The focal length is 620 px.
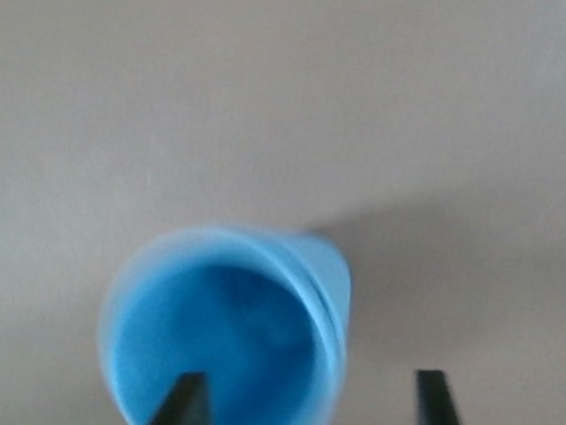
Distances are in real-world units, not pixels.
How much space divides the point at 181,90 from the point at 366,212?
0.122m

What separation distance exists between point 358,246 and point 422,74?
0.096m

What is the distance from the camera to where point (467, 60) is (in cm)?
30.7

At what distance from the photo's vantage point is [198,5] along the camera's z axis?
338mm

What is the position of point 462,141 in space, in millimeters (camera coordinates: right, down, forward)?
(93, -37, 312)

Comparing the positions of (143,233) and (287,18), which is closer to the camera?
(287,18)

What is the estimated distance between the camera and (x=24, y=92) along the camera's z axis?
370 millimetres

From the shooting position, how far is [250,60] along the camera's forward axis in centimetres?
33.4

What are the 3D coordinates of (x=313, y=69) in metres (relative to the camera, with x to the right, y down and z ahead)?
(0.016, -0.076, 0.325)

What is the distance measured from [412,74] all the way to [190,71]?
122 mm

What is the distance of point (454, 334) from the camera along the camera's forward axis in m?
0.325

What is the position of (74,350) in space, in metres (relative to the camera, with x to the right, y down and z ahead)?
(-0.120, 0.079, 0.381)

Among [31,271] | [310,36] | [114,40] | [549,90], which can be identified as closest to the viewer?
[549,90]

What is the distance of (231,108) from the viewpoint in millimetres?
340

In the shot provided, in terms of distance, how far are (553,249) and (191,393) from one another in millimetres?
224

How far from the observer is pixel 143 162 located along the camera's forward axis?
0.357m

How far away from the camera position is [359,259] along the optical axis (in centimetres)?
32.9

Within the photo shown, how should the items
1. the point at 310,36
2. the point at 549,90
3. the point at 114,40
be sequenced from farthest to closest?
the point at 114,40 > the point at 310,36 > the point at 549,90

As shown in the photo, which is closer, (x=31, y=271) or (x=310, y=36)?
(x=310, y=36)

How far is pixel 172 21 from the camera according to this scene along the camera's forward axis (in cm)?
34.3

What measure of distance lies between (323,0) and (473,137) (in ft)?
0.349

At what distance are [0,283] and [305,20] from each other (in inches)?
9.32

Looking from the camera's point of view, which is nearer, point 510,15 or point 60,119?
point 510,15
